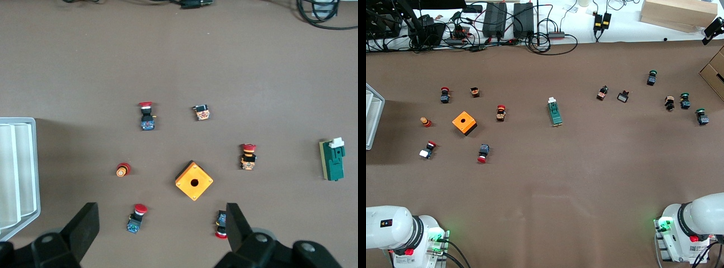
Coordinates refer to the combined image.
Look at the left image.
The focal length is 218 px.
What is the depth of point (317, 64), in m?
0.652
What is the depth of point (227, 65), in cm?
63.5
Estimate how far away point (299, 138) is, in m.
0.669
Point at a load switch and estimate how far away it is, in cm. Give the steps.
Position in the image: (334, 159)
Opposite edges: (331, 139), (336, 181)
Size in pixels = √((336 - 331)² + (181 - 139)²) = 42 px
Physical size ≈ 13.1 cm
Distance from the camera = focal length × physical size / size in pixels = 218 × 13.1 / 42 = 68.0 cm
